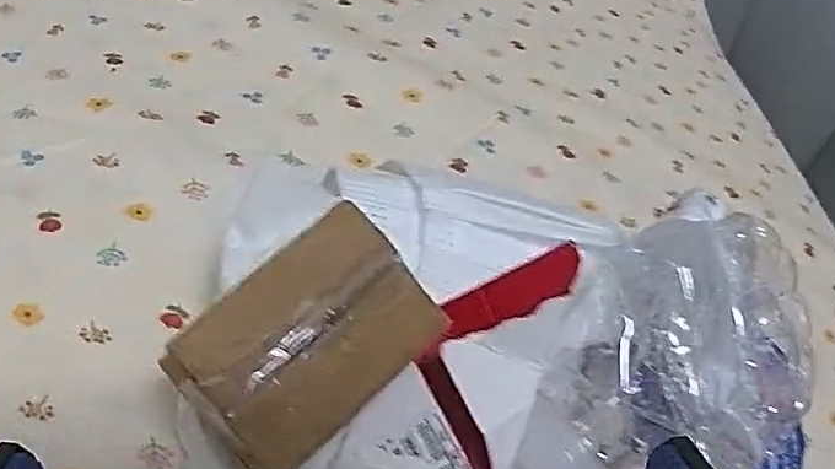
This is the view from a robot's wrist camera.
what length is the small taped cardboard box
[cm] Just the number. 4.6
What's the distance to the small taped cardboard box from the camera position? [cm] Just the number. 13.1
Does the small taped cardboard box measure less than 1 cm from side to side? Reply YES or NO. NO
